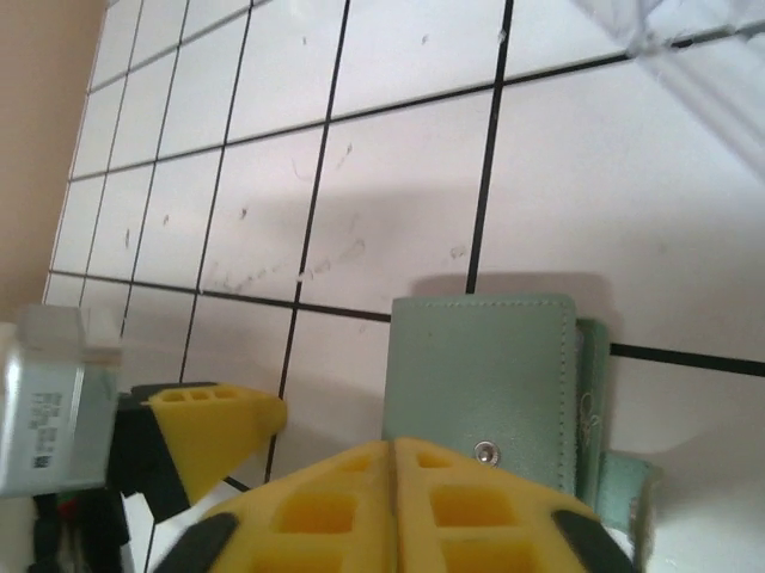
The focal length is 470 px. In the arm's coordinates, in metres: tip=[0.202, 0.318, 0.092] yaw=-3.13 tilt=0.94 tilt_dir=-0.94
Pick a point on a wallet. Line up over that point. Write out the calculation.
Wallet: at (497, 379)
Where the gripper would land: (527, 446)
Gap right in the image ≈ -0.008 m
Gap up in the image ≈ 0.020 m
Image right, in the arm's axes = (cos(yaw), sin(yaw)) = (cos(-3.13), sin(-3.13)) = (-1.000, -0.012)
Image up, in the arm's axes = (-sin(yaw), cos(yaw)) = (0.012, -1.000)
Move = gap right * image right + gap up * image up = -0.008 * (-1.000, -0.012) + 0.020 * (0.012, -1.000) = (0.008, -0.020) m
Target = tip + move = (0.202, 0.318) + (0.008, -0.020) = (0.210, 0.298) m
Length of the move = sqrt(0.008^2 + (-0.020)^2) = 0.022 m
Lined up to begin with (within 0.02 m)? 0.022 >= 0.02, so no
